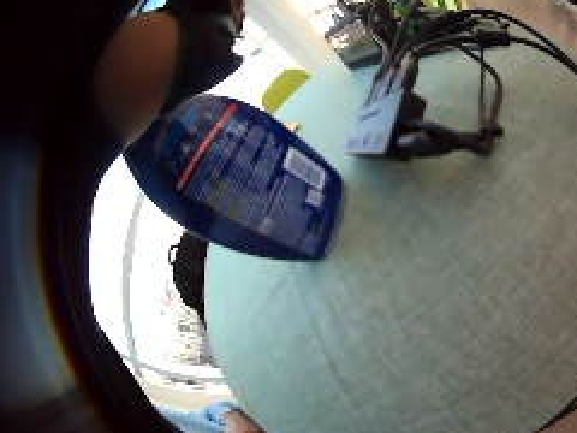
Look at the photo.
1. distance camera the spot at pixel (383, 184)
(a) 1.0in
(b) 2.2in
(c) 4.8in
(c)
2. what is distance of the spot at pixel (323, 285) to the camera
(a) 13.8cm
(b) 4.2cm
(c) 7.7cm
(a)
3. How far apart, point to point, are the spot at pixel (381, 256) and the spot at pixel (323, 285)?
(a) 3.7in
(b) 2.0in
(b)
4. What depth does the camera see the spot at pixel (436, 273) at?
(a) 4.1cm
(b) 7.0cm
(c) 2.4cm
(b)
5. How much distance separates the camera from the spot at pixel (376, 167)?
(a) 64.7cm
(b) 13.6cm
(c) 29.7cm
(b)
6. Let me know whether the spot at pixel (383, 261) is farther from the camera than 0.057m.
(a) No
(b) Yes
(b)
